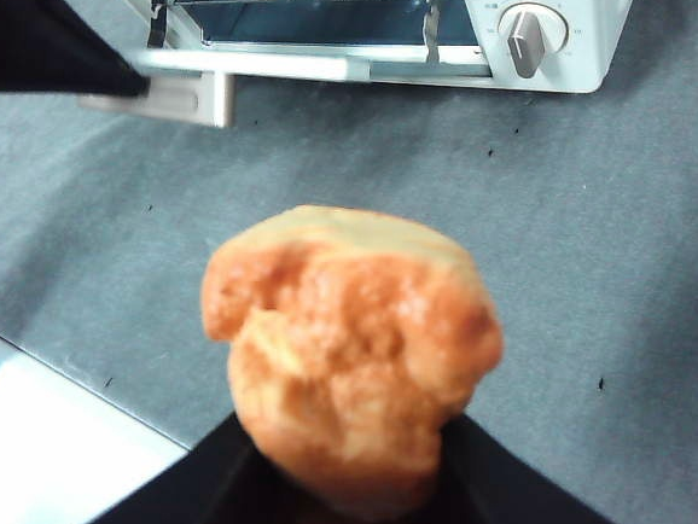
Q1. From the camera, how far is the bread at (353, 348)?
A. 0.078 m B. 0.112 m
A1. A

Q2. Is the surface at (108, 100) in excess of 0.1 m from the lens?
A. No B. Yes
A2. B

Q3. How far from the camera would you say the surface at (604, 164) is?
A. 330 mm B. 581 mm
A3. A

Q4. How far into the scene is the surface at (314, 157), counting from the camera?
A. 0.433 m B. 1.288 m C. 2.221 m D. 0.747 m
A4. A

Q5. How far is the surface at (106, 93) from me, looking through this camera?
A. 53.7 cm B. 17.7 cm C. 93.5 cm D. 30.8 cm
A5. D

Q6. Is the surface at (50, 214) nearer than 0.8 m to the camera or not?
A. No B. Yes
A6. B

